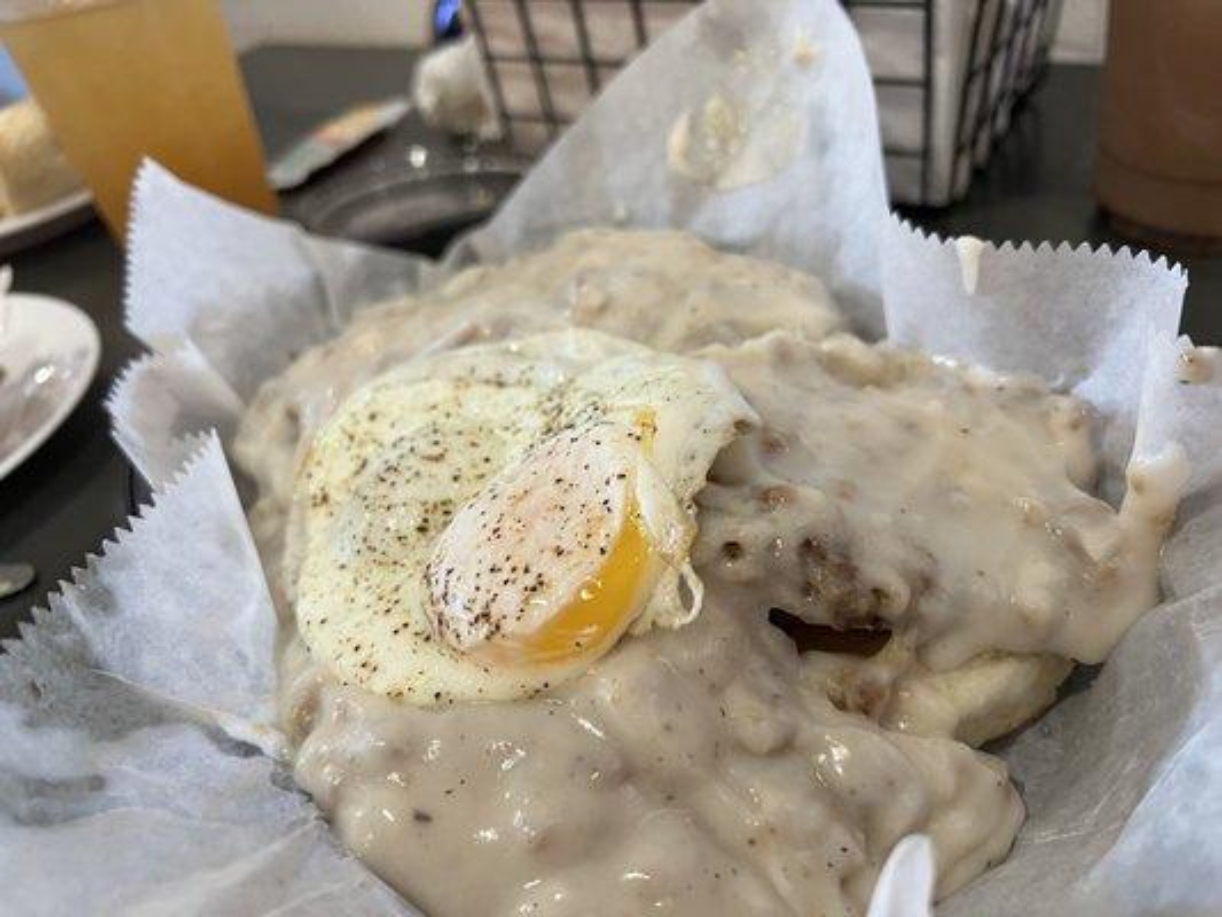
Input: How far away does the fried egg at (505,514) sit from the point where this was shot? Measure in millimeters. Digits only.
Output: 359
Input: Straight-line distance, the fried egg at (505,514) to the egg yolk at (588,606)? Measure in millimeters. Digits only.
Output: 27
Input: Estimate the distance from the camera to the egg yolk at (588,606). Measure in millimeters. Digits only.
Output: 345
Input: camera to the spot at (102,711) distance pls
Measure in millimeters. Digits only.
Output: 369
